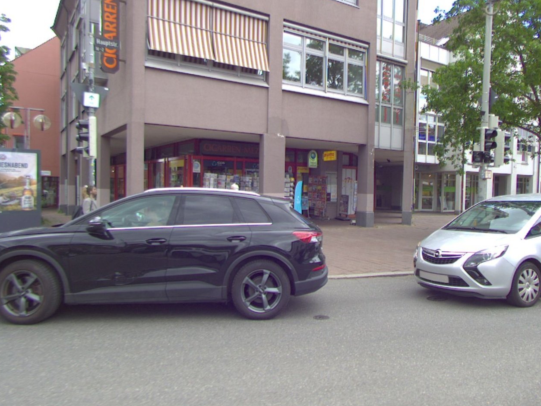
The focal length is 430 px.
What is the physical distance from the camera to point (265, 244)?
5389mm

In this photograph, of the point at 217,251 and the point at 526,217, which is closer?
the point at 217,251

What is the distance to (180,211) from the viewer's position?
17.9 feet

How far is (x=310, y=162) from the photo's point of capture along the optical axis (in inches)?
780

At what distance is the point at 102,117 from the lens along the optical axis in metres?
16.7

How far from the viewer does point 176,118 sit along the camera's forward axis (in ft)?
43.4

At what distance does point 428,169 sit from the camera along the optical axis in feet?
101

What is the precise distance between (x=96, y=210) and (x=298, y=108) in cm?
1107

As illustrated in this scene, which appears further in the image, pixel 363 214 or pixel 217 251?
pixel 363 214

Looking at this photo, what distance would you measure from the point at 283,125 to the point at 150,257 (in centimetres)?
1050

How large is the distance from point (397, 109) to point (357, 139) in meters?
3.19

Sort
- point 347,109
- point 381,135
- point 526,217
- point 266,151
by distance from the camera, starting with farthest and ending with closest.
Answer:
point 381,135, point 347,109, point 266,151, point 526,217

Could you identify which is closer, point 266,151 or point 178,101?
point 178,101

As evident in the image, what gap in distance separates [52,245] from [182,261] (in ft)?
4.90

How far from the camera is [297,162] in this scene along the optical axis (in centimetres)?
2015

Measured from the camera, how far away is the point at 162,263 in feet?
17.5

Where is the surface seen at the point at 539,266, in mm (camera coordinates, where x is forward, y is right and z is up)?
(5995, 3922, -888)

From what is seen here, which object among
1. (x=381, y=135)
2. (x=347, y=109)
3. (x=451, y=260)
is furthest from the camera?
(x=381, y=135)

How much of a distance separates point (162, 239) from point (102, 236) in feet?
2.38

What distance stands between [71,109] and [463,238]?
25.3m

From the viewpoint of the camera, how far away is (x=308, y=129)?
15686mm

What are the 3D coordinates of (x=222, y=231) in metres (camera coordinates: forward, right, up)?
(5.38, -0.58, -0.34)

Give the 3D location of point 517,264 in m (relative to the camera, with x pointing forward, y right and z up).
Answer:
(5.79, 3.47, -0.83)
